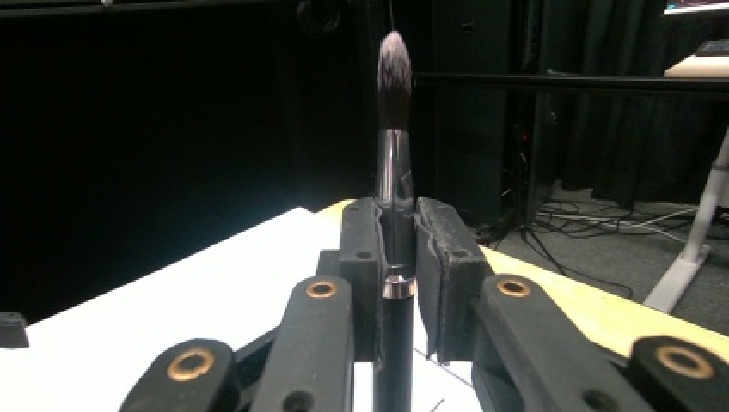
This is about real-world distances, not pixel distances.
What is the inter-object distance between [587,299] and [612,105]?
66.80 inches

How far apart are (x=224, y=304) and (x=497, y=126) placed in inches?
53.54

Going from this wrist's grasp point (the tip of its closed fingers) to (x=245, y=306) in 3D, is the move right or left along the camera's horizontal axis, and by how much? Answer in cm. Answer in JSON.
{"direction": "left", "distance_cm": 13.6}

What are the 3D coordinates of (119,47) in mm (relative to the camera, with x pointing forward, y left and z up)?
(777, 512, 333)

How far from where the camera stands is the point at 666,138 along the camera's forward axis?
163.1 cm

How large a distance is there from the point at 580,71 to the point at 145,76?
180.1cm

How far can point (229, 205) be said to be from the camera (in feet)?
3.370

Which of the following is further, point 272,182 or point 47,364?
point 272,182

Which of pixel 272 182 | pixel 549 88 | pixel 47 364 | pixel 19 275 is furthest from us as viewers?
pixel 272 182

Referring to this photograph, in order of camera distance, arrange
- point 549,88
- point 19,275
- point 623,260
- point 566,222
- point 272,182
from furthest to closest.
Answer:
1. point 566,222
2. point 623,260
3. point 272,182
4. point 549,88
5. point 19,275

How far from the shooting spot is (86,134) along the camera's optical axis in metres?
0.767

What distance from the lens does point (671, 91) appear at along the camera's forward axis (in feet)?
2.585

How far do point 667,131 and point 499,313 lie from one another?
206.0 centimetres

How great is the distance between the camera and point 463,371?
0.963 feet

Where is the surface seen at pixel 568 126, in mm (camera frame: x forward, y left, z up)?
(1857, -1021, 397)

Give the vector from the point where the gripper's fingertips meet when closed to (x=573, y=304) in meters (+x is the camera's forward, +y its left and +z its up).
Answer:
(0.263, -0.203, -0.094)

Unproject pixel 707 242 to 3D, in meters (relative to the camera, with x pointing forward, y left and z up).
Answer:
(1.524, -1.411, -0.154)

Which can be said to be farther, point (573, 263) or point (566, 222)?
point (566, 222)

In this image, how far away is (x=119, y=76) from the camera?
78.5 cm

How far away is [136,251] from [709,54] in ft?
5.180

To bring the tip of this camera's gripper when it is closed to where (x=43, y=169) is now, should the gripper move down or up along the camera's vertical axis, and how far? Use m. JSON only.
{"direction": "up", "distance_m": 0.079}

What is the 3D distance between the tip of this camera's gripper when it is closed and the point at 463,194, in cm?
166.1

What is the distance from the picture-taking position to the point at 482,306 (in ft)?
0.222

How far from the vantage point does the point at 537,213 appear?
181.0 cm

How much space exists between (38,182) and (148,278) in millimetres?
485

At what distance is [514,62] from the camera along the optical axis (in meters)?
1.464

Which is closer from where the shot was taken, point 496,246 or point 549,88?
point 549,88
